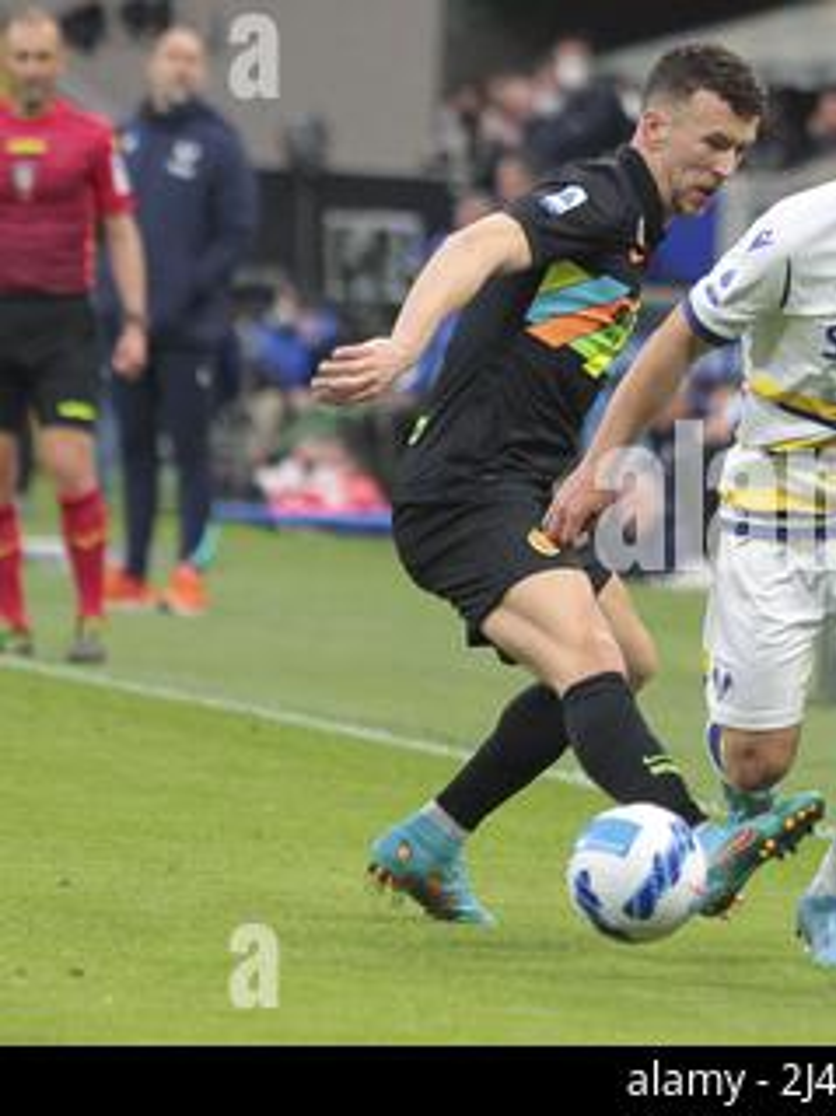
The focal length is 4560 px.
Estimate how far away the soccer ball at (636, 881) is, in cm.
939.1
